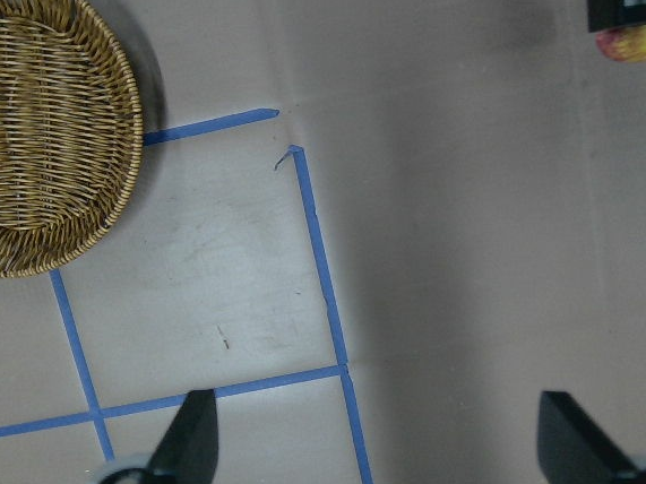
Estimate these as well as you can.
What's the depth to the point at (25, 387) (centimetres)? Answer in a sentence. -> The point at (25, 387) sits 50.7 centimetres from the camera.
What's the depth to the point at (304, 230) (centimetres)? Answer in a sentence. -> The point at (304, 230) sits 46.5 centimetres from the camera.
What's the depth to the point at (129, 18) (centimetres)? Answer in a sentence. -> The point at (129, 18) sits 43.1 centimetres from the camera.
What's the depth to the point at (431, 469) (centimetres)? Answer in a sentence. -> The point at (431, 469) sits 51.1 centimetres from the camera.
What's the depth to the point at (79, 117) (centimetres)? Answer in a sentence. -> The point at (79, 117) sits 44.8 centimetres from the camera.
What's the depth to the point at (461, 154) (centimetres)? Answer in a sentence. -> The point at (461, 154) sits 44.6 centimetres from the camera.
